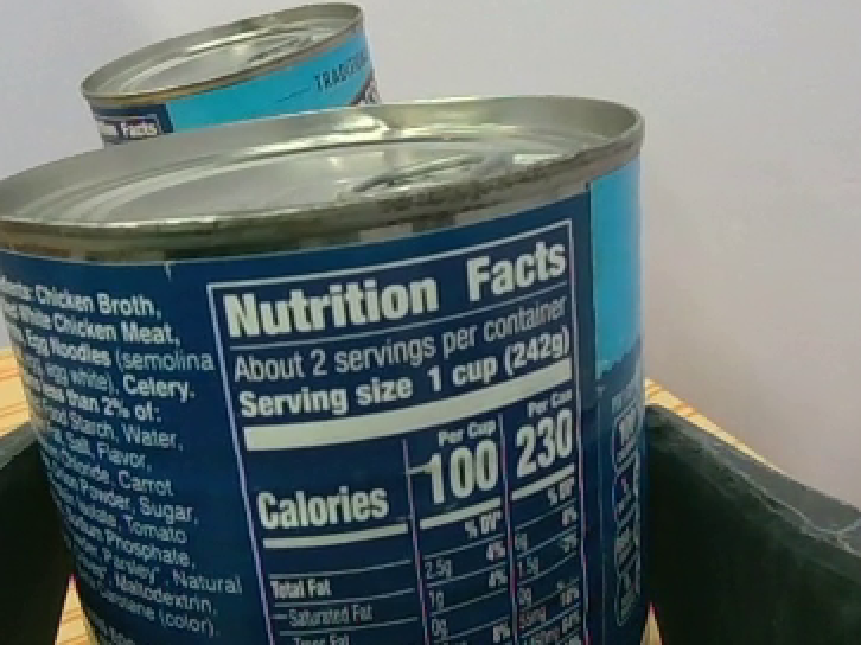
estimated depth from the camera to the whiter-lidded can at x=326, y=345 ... 9 cm
